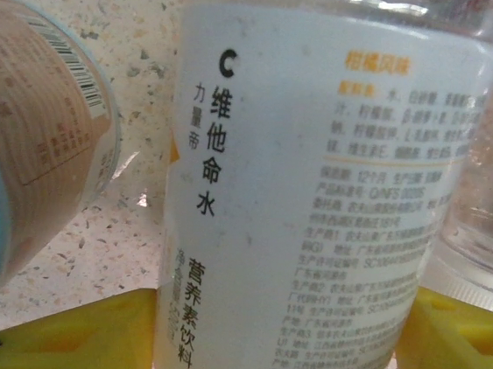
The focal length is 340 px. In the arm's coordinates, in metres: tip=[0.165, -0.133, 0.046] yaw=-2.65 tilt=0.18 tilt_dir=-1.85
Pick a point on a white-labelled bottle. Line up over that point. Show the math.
White-labelled bottle: at (332, 192)
Where the gripper would land: (275, 307)
Offset right in the picture ≈ 0.007 m
Offset up in the picture ≈ 0.042 m
Picture right, in the arm's axes = (cos(yaw), sin(yaw)) = (cos(-2.65), sin(-2.65)) = (-0.882, -0.472)
Picture up, in the arm's axes = (-sin(yaw), cos(yaw)) = (0.472, -0.882)
Move = offset right × picture right + offset up × picture up = 0.007 × (-0.882, -0.472) + 0.042 × (0.472, -0.882) = (0.014, -0.040) m
Target = tip + move = (0.165, -0.133) + (0.014, -0.040) = (0.179, -0.173) m
Distance to move = √(0.014² + (-0.040)²) = 0.042 m
Lined up already (within 0.02 m)? 0.042 ≥ 0.02, so no
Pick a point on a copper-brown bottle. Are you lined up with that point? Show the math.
Copper-brown bottle: at (43, 140)
Where the gripper would land: (275, 307)
Offset right in the picture ≈ -0.047 m
Offset up in the picture ≈ 0.049 m
Picture right, in the arm's axes = (cos(yaw), sin(yaw)) = (cos(-2.65), sin(-2.65)) = (-0.882, -0.472)
Picture up, in the arm's axes = (-sin(yaw), cos(yaw)) = (0.472, -0.882)
Move = offset right × picture right + offset up × picture up = -0.047 × (-0.882, -0.472) + 0.049 × (0.472, -0.882) = (0.065, -0.021) m
Target = tip + move = (0.165, -0.133) + (0.065, -0.021) = (0.230, -0.154) m
Distance to move = √(0.065² + (-0.021)²) = 0.068 m
Lined up (within 0.02 m)? 0.068 ≥ 0.02, so no
